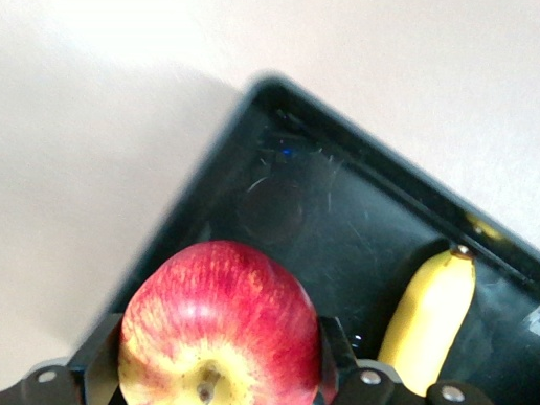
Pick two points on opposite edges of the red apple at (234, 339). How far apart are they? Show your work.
Real span ≈ 6.8 cm
Endpoints: (119, 339), (319, 339)
Span in pixels = 319 − 119 = 200 px
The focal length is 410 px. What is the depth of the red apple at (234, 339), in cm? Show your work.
Distance from the camera = focal length × real span / span in pixels = 410 × 6.8 / 200 = 13.9 cm
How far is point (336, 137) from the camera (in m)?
0.258
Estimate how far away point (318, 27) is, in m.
0.284
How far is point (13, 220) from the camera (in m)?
0.332
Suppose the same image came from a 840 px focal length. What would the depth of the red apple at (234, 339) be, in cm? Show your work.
Distance from the camera = focal length × real span / span in pixels = 840 × 6.8 / 200 = 28.6 cm
